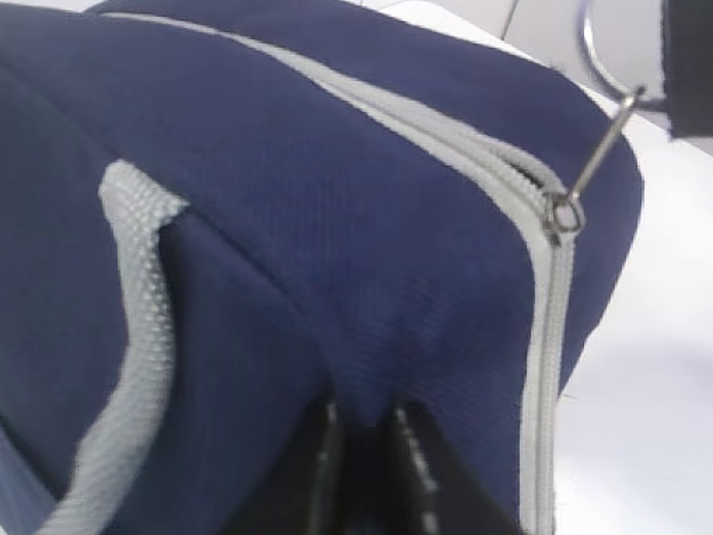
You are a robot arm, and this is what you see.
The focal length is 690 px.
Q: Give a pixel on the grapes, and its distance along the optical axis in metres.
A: I'd need a view that shows the grapes, and this one doesn't.
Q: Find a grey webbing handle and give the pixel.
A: column 143, row 378
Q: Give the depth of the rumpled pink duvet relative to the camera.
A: I can't spot any rumpled pink duvet.
